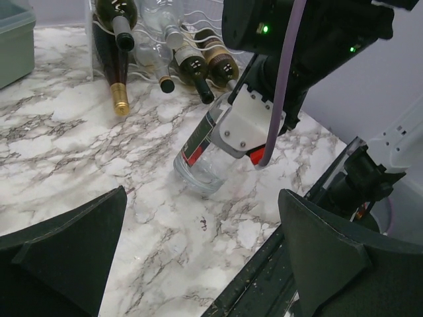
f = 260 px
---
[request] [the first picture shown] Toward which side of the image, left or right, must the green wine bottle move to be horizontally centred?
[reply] Right.
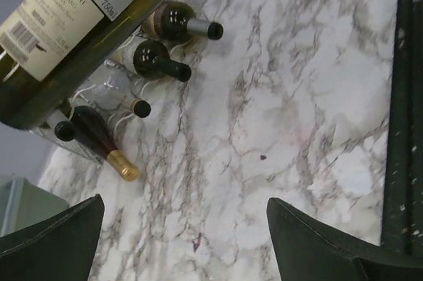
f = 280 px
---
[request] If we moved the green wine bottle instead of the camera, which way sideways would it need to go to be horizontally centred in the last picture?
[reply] Right.
